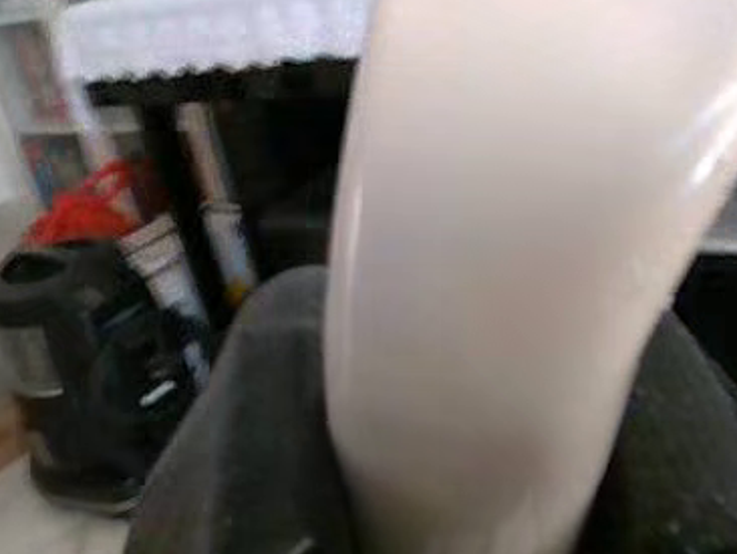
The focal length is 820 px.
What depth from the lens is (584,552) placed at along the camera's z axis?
6.5 cm

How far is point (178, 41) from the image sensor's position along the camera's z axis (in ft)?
3.625

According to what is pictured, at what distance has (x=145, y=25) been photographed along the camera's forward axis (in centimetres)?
112.4

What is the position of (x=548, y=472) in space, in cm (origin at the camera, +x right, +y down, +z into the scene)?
(1.3, 1.4, 5.9)

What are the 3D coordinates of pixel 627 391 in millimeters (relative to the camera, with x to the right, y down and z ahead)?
(19, 9, 61)

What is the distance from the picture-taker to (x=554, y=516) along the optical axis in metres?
0.062

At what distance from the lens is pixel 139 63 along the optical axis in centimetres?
115.8

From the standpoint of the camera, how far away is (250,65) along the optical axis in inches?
41.75

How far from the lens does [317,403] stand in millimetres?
62

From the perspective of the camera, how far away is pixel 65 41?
1217mm

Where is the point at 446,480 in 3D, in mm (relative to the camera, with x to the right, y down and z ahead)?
(6, 15, 59)

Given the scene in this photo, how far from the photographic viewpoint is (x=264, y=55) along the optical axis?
104.2 cm
